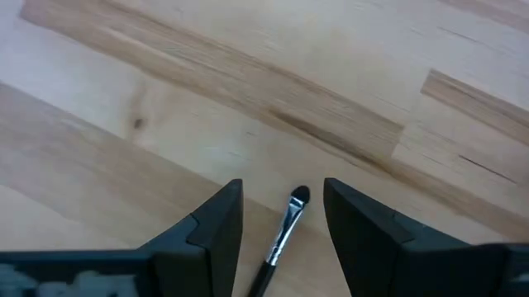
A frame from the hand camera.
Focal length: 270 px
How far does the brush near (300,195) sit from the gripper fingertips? ~0.5 inches.
